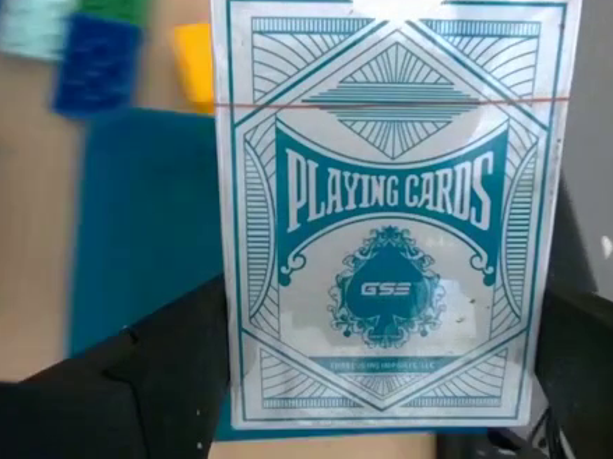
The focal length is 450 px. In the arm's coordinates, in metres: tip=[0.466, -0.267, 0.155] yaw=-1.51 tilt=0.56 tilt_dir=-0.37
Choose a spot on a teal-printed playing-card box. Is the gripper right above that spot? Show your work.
Teal-printed playing-card box: pixel (394, 208)
Spot straight below the gripper: (376, 286)
Offset right in the picture ≈ -0.005 m, after correcting for the viewing angle (in raw pixels, the point is right of the landing spot)
Offset up in the picture ≈ 0.015 m
Picture right, in the arm's axes = (cos(yaw), sin(yaw)) = (cos(-1.51), sin(-1.51)) = (0.061, -0.998)
Picture up, in the arm's axes = (-sin(yaw), cos(yaw)) = (0.998, 0.061)
Move = offset right × picture right + offset up × picture up = -0.005 × (0.061, -0.998) + 0.015 × (0.998, 0.061) = (0.015, 0.006) m
New position = tip + move = (0.466, -0.267) + (0.015, 0.006) = (0.481, -0.261) m
Length of the move = √(0.015² + 0.006²) = 0.016 m
Lined up (within 0.02 m)? 0.016 < 0.02, so yes
